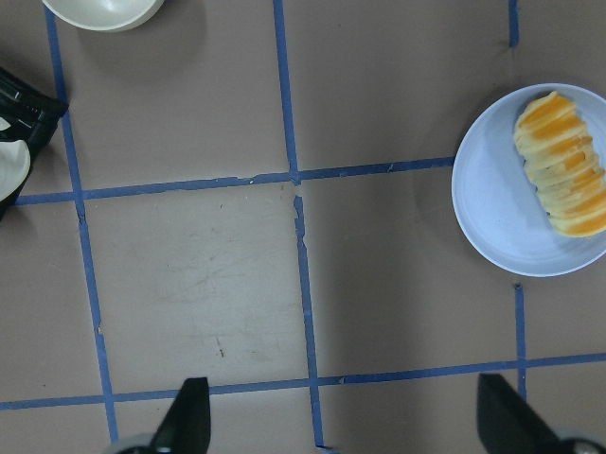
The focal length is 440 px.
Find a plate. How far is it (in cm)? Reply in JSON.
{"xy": [492, 204], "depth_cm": 47.9}
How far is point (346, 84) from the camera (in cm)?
46.7
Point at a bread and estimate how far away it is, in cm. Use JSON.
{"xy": [563, 163], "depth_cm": 43.0}
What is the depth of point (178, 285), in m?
0.497
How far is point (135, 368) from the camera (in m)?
0.510
